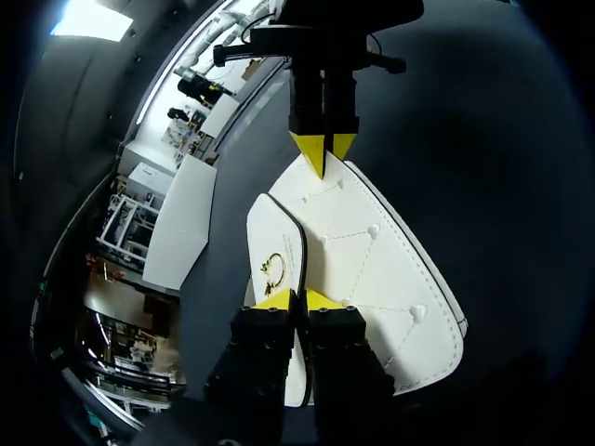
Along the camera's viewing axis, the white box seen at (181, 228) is 0.425 meters out.
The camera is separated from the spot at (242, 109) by 1.032 meters.
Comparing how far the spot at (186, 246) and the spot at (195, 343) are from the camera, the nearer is the spot at (195, 343).
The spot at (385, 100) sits 0.197 meters from the camera.
